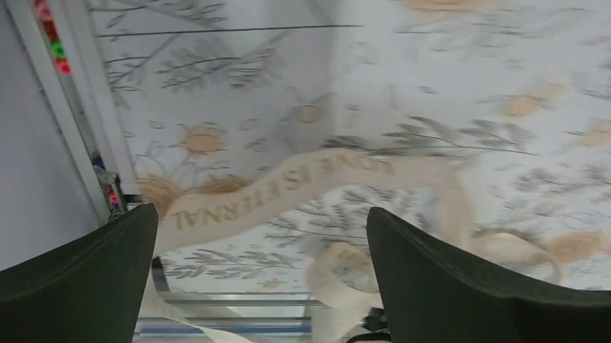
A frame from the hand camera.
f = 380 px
Input: How far should the hand move laterally to line up with the cream lettered ribbon near (205, 218)?
Output: left 32 mm
Input: What's the approach-axis offset to the cream lettered ribbon near (205, 218) from the fingertips?
Output: approx. 26 mm
